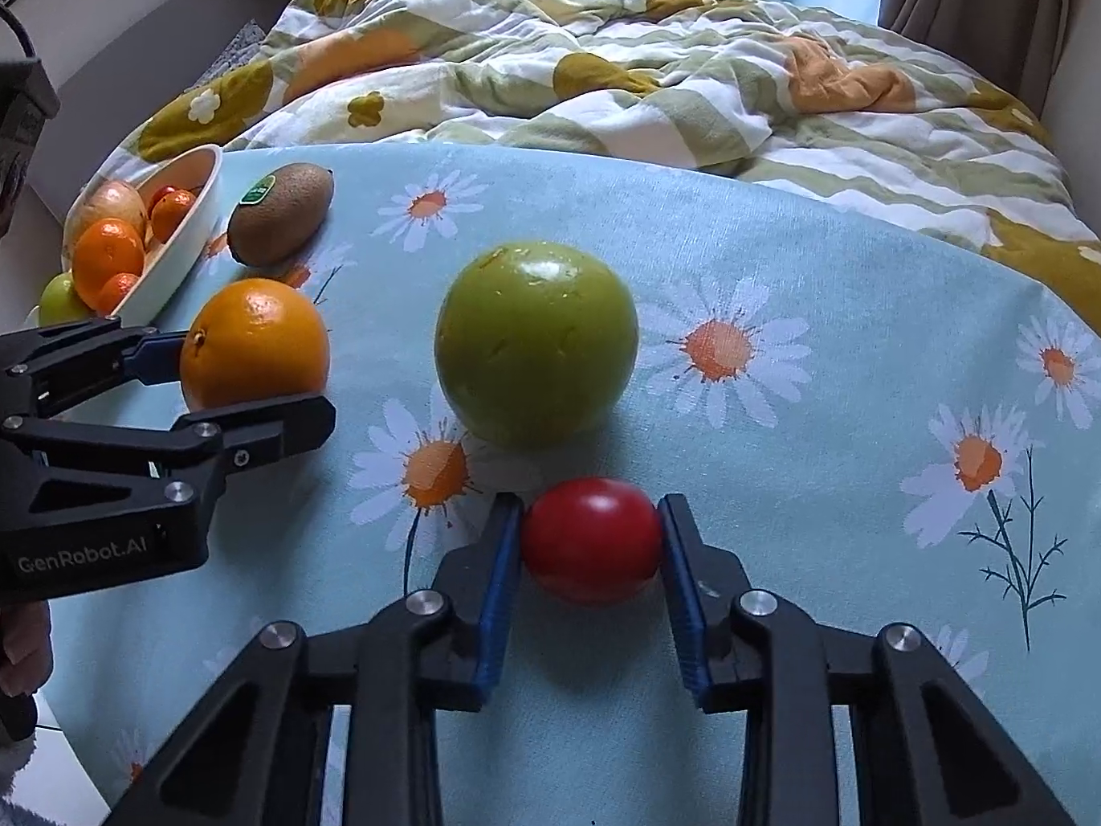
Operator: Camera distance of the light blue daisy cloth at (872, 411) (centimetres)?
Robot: 13.9 centimetres
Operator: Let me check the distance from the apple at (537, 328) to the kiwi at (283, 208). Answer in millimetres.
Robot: 170 millimetres
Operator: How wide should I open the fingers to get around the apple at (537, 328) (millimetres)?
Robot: 51 millimetres
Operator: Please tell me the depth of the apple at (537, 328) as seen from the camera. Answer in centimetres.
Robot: 11.0 centimetres
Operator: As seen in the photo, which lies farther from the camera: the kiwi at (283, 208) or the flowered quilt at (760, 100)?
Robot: The flowered quilt
